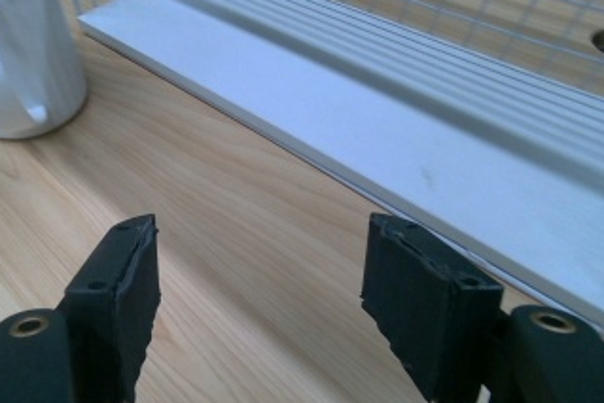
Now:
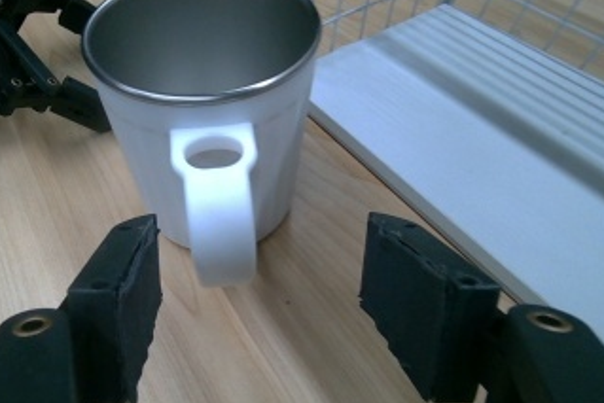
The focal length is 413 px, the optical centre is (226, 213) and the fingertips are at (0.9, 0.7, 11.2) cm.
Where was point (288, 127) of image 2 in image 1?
[34, 11]
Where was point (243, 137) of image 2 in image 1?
out of view
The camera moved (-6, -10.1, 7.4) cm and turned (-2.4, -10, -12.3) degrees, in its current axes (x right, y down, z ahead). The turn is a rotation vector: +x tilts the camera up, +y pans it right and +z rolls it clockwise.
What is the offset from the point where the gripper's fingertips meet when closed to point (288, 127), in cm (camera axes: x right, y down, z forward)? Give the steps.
Same point in image 1: (34, 11)
Lens distortion: small
Corrected for the turn = (34, 11) rotated by (2.4, 10, 12.3) degrees = (159, -27)
Shift in y = -27 - 127 = -154 px
Pixels from centre = -27 - 213 = -240 px
Depth = (focal length × move down - pixels from centre × move ahead) / shift = (413 × (-10.1) - (-240) × 7.4) / (-154) = (-4171.3 - (-1776)) / (-154) = -2395.3 / (-154) = 15.6 cm
Right of the camera = (x - centre x) × depth / focal length = (288 - 226) × 15.6 / 413 = 2.3 cm
Down from the camera = (y - centre y) × depth / focal length = (127 - 213) × 15.6 / 413 = -3.2 cm
Offset = (right, down, depth) - fingertips = (2.3, -3.2, 15.6) - (0.9, 0.7, 11.2) = (1.4, -3.9, 4.4) cm
Between the fingers? no
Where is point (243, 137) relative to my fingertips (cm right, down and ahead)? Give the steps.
Same point in image 1: out of view, so can't triangulate
Depth by eye ≈ 13.0 cm
Right of the camera = (x - centre x) × depth / focal length = (243 - 226) × 13.0 / 413 = 0.5 cm
Down from the camera = (y - centre y) × depth / focal length = (137 - 213) × 13.0 / 413 = -2.4 cm
Offset = (right, down, depth) - fingertips = (0.5, -2.4, 13.0) - (0.9, 0.7, 11.2) = (-0.4, -3.1, 1.8) cm
Between the fingers? no
